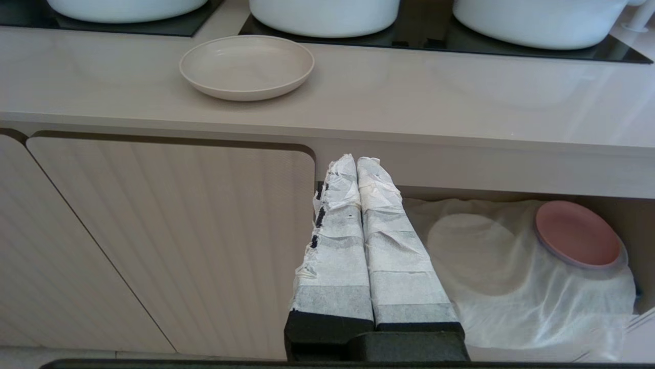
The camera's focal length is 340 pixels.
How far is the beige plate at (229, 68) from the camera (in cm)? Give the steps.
True span ≈ 19.3 cm
Edge pixels: (179, 68), (312, 68)
Apparent span = 312 − 179 = 133 px
Distance from the camera = focal length × true span / apparent span = 340 × 19.3 / 133 = 49.3 cm
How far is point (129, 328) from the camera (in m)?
0.87
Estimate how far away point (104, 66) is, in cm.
52.0
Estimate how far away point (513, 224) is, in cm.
87.4
